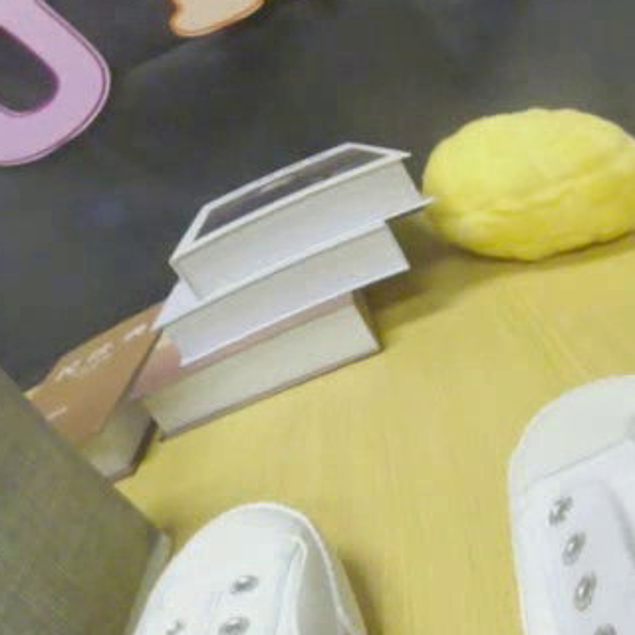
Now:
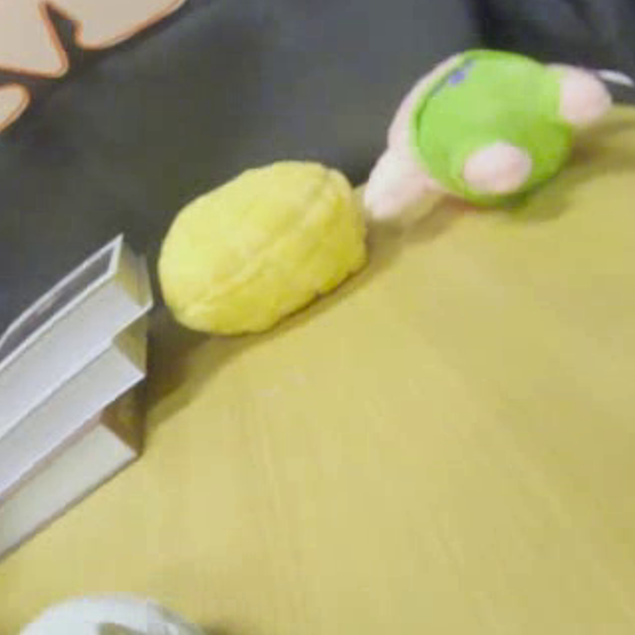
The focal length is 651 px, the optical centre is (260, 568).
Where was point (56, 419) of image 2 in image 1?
[294, 289]
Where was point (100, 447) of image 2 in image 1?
[336, 331]
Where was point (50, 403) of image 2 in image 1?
[295, 269]
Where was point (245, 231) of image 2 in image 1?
[552, 156]
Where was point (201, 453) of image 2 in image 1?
[481, 360]
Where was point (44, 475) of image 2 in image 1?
[261, 347]
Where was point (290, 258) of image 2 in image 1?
[589, 196]
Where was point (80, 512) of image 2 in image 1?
[290, 400]
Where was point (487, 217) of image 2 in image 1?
out of view
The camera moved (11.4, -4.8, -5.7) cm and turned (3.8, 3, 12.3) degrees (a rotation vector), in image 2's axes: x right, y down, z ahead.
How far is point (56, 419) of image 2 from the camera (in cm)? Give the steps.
In image 1: (294, 289)
Lens distortion: too large to triangulate
Depth by eye ≈ 45.8 cm
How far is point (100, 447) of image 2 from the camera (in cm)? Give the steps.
In image 1: (336, 331)
Lens distortion: too large to triangulate
Depth by eye ≈ 45.9 cm
